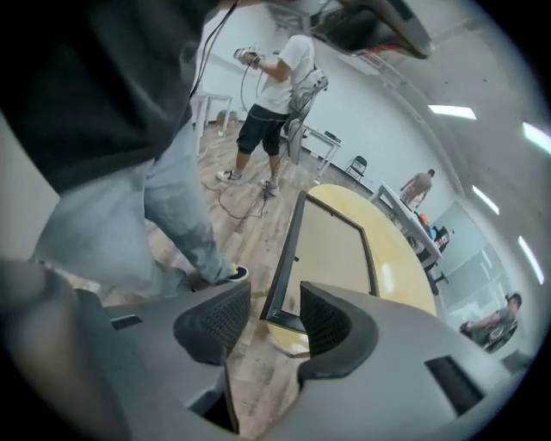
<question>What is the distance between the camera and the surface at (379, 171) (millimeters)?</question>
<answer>About 3461 mm from the camera.</answer>
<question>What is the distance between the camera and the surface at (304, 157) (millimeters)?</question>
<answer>About 3251 mm from the camera.</answer>
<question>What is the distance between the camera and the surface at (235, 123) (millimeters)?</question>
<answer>About 2895 mm from the camera.</answer>
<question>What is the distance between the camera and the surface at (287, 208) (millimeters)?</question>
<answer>About 1479 mm from the camera.</answer>
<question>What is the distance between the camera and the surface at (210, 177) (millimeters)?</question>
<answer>About 1323 mm from the camera.</answer>
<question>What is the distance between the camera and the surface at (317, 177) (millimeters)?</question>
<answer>About 2535 mm from the camera.</answer>
